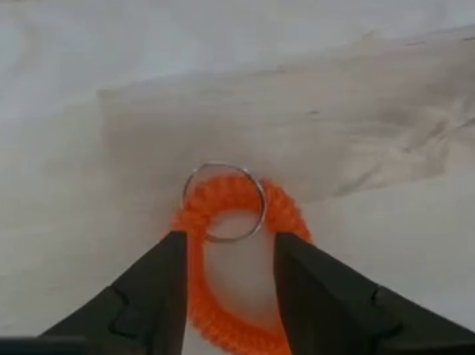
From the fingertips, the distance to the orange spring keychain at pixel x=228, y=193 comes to 1.0 inches.
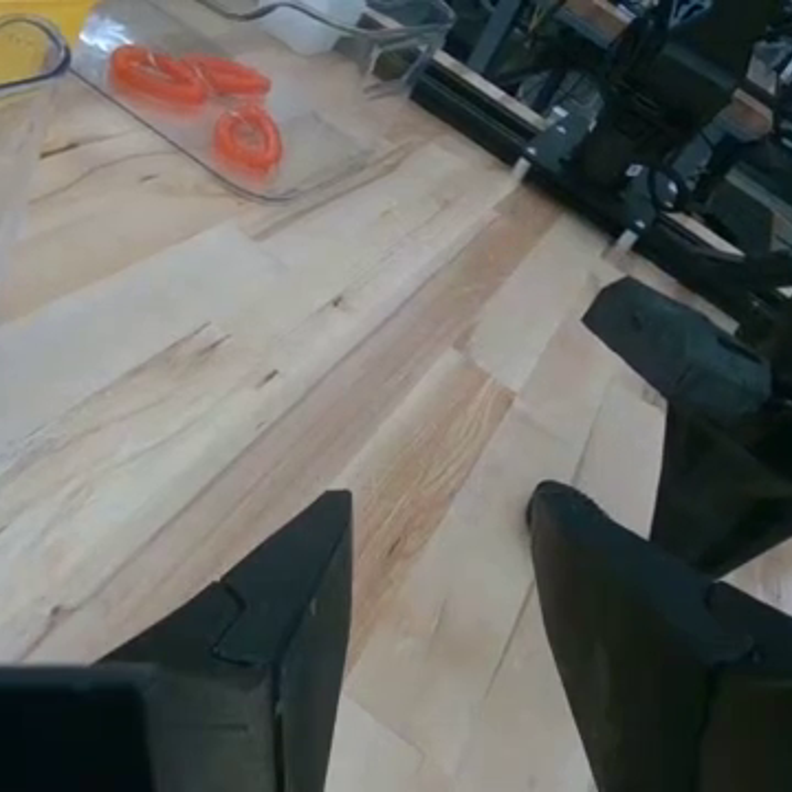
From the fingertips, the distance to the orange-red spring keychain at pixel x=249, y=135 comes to 15.5 inches.
